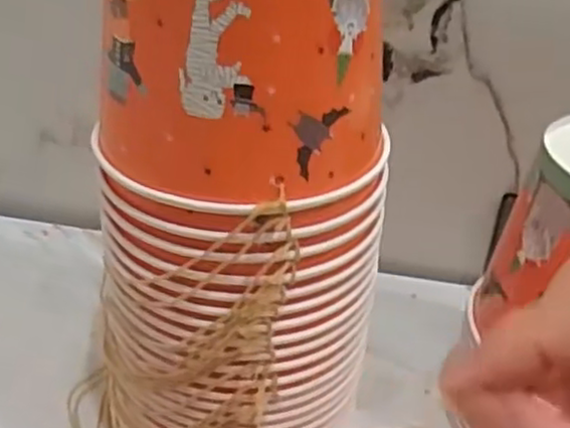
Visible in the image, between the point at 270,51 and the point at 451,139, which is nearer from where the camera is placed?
the point at 270,51

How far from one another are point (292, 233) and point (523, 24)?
0.313m

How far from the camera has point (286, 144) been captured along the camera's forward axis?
329 millimetres

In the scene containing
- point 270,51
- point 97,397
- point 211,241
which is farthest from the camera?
point 97,397

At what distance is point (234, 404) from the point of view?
0.398 metres

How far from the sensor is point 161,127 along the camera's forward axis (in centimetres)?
32.5

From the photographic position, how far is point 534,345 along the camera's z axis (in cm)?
16.6

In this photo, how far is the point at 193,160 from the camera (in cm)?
33.0

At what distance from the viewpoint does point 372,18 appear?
34.0 centimetres

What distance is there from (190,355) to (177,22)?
176 mm

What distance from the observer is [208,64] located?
12.14 inches

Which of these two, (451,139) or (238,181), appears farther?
(451,139)

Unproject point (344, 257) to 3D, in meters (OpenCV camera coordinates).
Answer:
(0.029, 0.021, 0.379)

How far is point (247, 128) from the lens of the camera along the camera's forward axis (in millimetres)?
322

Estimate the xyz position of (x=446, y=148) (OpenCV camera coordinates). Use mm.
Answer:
(131, -56, 611)

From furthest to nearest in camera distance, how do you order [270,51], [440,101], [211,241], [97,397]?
1. [440,101]
2. [97,397]
3. [211,241]
4. [270,51]

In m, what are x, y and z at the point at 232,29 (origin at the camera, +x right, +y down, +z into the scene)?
(-0.023, -0.079, 0.302)

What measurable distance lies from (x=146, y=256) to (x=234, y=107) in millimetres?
99

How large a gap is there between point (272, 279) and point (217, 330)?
0.044 meters

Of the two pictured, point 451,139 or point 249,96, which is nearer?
point 249,96

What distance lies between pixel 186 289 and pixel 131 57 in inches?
4.68

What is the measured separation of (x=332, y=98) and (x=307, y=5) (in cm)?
4.6

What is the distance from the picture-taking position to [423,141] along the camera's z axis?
2.011 ft
